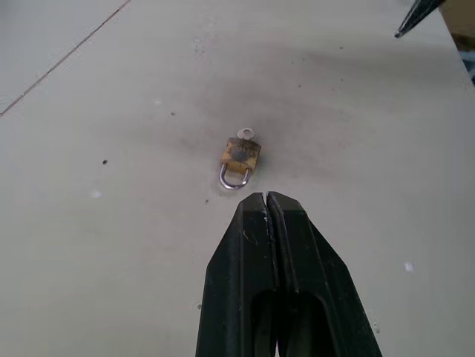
Is the small scuffed brass padlock's width bigger than 5.6 cm? Reply YES or NO.
NO
